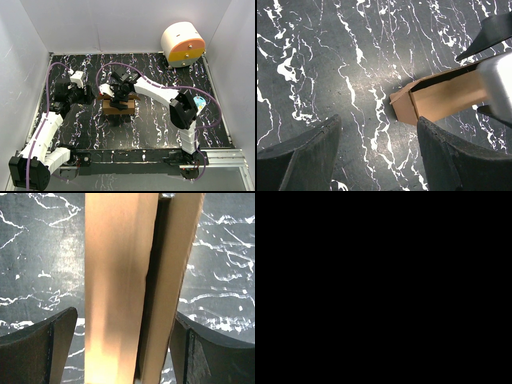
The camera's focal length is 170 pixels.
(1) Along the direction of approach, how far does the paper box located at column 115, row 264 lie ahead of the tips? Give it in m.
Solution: 0.012 m
